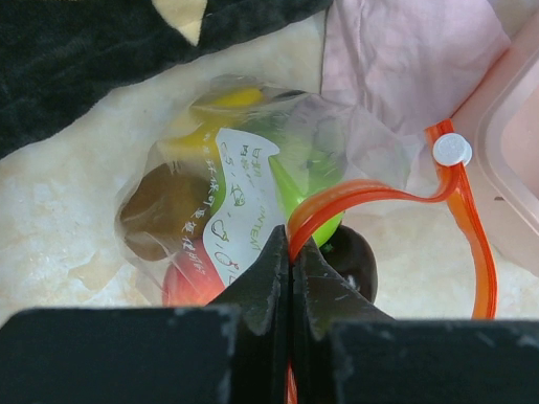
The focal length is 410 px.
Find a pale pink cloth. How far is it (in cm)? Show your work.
Position in the image: (411, 28)
Edge pixels: (327, 32), (504, 35)
Apparent size = sqrt((504 - 327)**2 + (35 - 32)**2) = 177 px
True size ~ 15.4 cm
Distance from the camera = focal length * true size / apparent size = 410 * 15.4 / 177 = 35.7 cm
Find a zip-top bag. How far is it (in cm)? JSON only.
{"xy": [234, 197], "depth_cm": 20.2}
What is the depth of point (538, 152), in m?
0.436
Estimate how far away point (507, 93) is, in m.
0.270
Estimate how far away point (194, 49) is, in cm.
30.4
